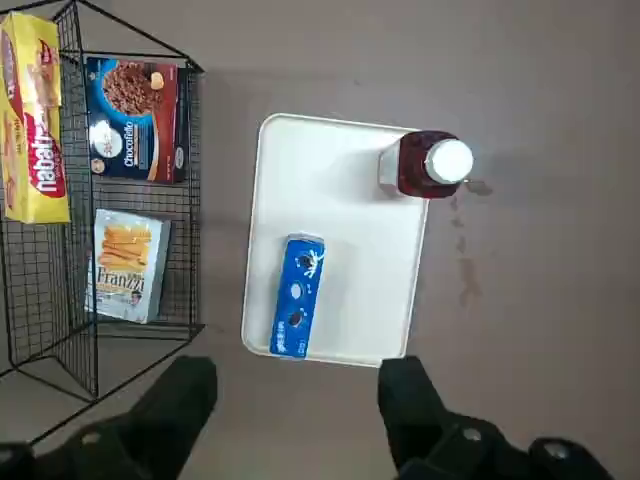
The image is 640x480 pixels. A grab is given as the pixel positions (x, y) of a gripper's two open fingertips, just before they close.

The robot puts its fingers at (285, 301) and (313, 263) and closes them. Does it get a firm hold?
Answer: No

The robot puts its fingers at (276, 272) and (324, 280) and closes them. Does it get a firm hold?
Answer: Yes

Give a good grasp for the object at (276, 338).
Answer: [[272, 290], [322, 298]]

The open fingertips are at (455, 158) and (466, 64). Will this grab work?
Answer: No

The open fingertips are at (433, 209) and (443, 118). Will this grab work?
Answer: Yes

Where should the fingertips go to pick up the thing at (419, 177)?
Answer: [[410, 200], [466, 126]]

